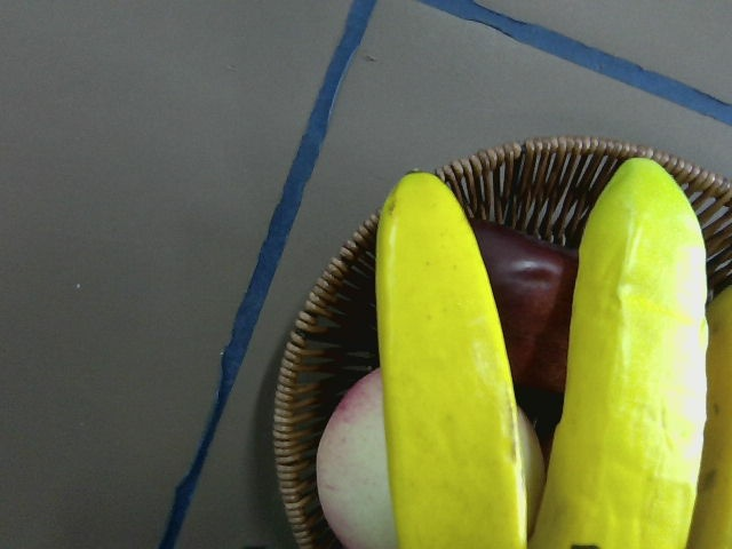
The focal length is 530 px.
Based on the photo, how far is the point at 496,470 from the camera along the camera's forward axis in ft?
0.46

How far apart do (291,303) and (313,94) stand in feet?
0.32

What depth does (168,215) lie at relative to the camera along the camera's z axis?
0.799 feet

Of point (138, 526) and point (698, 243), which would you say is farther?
point (138, 526)

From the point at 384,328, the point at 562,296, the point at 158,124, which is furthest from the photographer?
the point at 158,124

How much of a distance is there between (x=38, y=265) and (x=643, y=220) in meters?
0.25

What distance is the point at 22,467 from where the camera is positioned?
0.807 feet

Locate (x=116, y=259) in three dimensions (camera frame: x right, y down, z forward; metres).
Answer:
(-0.116, -0.006, 0.243)

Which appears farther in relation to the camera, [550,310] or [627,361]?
[550,310]

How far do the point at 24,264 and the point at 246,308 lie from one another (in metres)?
0.10

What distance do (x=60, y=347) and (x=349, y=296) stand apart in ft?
0.46

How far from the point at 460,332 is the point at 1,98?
232mm

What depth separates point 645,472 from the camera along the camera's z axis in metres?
0.15

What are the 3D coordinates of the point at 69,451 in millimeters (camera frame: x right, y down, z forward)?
(-139, 83, 247)

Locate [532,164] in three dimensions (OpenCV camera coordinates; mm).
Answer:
(65, -43, 208)

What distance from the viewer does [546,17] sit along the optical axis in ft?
0.81

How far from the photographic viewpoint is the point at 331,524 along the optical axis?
0.19 metres

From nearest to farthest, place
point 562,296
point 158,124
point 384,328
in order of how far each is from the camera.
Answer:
point 384,328 < point 562,296 < point 158,124

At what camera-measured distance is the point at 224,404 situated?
0.25 metres

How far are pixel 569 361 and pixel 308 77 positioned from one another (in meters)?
0.17

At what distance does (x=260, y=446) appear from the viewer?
0.25 meters

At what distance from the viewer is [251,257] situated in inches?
9.68

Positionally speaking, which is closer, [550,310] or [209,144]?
[550,310]
